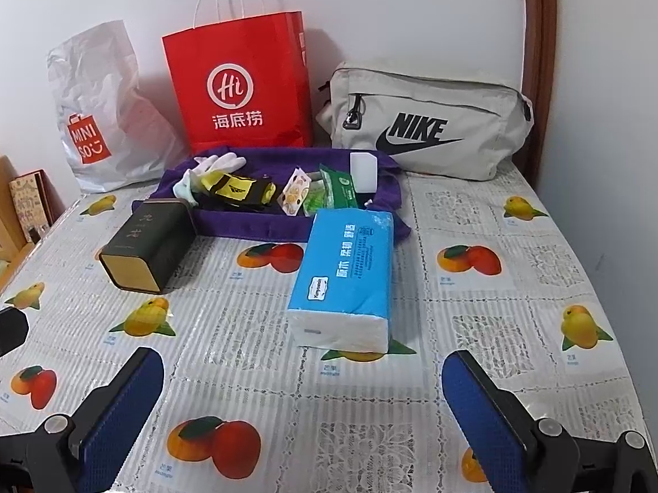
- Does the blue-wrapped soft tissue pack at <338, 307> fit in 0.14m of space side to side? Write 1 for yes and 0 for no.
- 1
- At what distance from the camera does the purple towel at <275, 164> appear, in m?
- around 0.612m
